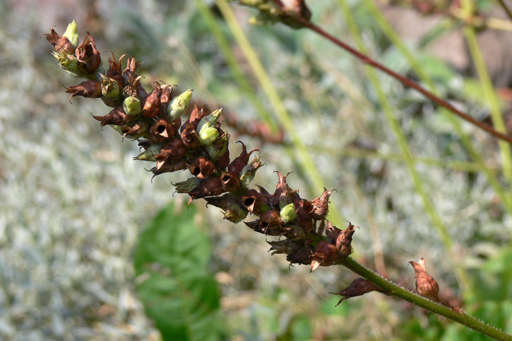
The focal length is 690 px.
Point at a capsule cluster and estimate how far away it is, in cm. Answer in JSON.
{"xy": [200, 153], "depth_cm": 15.6}
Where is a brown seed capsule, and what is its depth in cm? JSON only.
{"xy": [358, 288], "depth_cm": 15.6}
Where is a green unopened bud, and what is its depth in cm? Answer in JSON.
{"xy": [209, 128], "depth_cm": 15.0}
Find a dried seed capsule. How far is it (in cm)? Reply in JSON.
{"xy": [179, 105], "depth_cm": 15.3}
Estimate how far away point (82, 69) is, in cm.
15.2
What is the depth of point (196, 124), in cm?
15.4
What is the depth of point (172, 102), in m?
0.155
